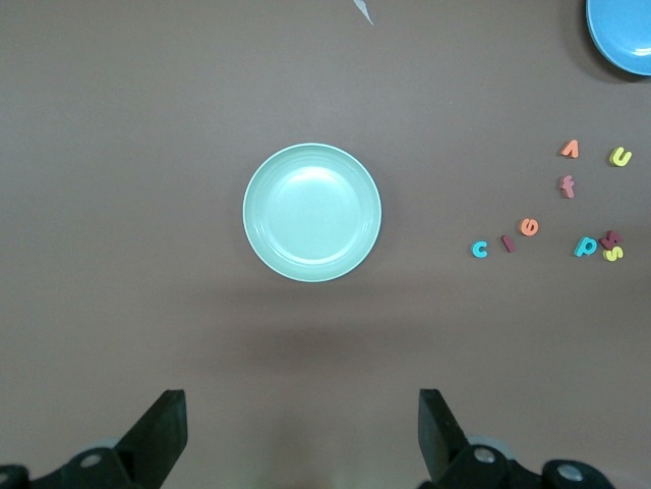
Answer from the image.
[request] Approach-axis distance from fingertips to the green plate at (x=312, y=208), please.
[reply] Around 42.6 centimetres forward.
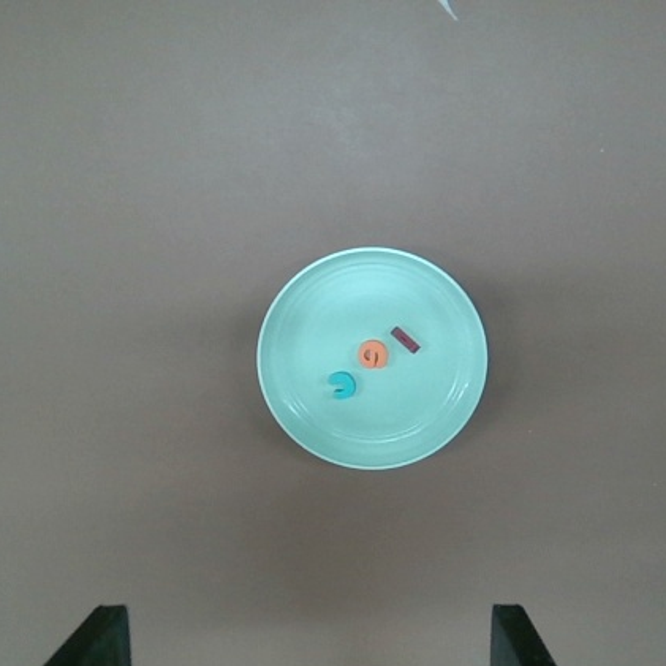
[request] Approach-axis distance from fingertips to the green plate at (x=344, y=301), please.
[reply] Around 37.8 centimetres forward.
